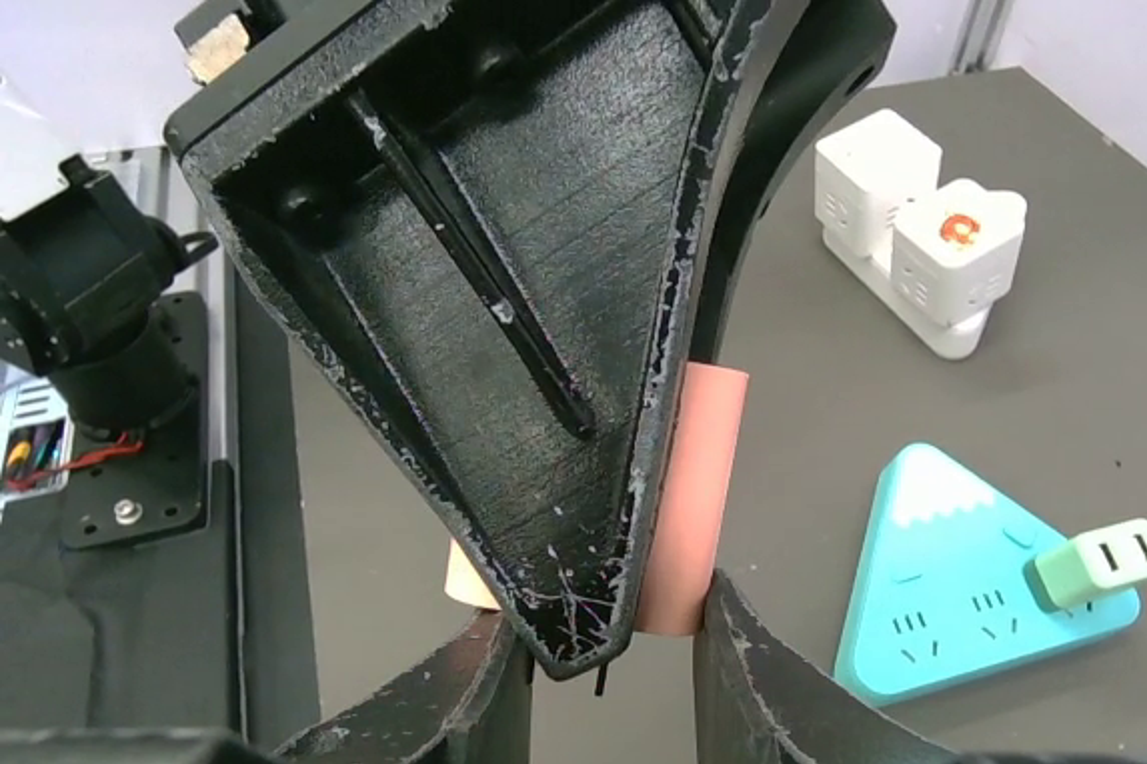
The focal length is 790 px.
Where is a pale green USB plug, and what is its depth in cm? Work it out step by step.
Position in the image: (1105, 561)
Edge pixels: (1088, 533), (1110, 593)
Size in pixels = sqrt((1110 - 1088)^2 + (593 - 533)^2) = 64 px
Actual size ≈ 2.7 cm
Depth = focal length * actual size / size in pixels = 790 * 2.7 / 64 = 33.3 cm
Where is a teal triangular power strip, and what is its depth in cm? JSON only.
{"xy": [945, 611], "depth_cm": 36.4}
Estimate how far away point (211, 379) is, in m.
0.486
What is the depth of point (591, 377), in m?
0.101
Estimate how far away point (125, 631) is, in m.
0.381
